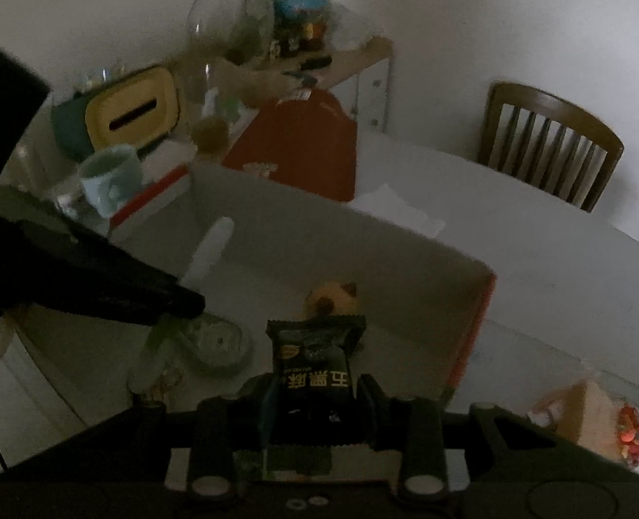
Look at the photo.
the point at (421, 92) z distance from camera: 109.8 cm
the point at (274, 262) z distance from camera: 33.2 cm
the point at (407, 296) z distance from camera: 27.2 cm
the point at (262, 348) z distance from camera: 29.8 cm
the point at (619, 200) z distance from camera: 92.6 cm
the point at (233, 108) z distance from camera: 59.3 cm
